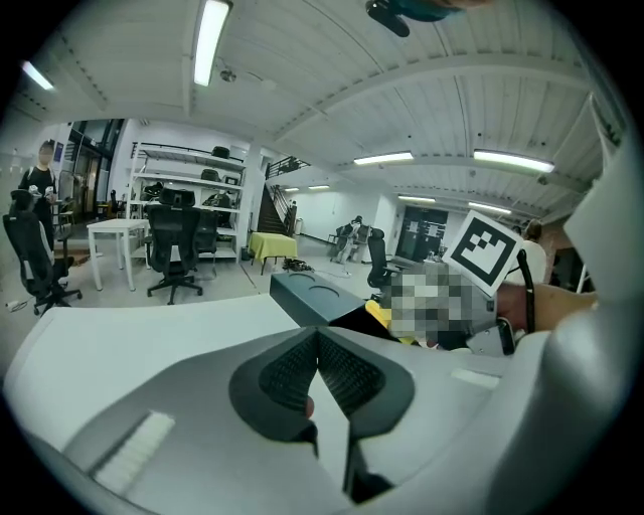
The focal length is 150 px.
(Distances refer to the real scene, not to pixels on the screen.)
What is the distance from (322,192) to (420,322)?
643.7 cm

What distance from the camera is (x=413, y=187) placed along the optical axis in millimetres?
4418

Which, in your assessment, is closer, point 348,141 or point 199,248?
point 199,248

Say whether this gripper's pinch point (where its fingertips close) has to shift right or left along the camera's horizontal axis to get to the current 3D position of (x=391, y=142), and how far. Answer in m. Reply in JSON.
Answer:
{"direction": "right", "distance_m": 1.462}

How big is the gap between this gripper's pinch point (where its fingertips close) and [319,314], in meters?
0.196

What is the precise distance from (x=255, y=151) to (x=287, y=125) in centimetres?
89.2

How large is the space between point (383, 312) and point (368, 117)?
296.4cm

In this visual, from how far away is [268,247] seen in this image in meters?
2.436

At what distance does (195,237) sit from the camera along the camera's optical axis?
133.7 cm

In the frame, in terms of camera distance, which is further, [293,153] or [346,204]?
[346,204]

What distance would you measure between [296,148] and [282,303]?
415.0 centimetres

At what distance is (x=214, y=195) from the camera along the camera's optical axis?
240.8 cm

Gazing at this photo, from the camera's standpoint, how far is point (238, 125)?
7.976ft

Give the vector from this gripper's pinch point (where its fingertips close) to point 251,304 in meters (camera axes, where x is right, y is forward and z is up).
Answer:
(-0.191, 0.278, -0.083)

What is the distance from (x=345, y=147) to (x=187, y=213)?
344.7cm

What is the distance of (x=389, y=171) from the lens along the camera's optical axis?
149.13 inches

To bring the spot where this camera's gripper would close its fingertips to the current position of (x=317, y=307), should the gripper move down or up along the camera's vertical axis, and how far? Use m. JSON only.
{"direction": "down", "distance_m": 0.060}

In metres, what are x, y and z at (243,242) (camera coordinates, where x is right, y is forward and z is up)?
(-1.611, 3.089, 0.258)

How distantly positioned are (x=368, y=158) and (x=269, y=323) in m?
3.260

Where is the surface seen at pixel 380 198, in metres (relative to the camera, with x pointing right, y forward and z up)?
(2.065, 4.601, 1.843)

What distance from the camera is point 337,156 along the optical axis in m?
3.668

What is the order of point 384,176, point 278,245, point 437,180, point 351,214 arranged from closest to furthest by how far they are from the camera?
point 278,245
point 437,180
point 384,176
point 351,214

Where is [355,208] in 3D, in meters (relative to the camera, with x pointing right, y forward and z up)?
(1.346, 5.178, 1.640)

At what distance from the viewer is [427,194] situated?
162.39 inches

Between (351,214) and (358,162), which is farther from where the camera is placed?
(351,214)

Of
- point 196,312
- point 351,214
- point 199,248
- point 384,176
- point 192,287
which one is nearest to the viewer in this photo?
point 196,312

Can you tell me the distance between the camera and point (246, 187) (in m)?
2.849
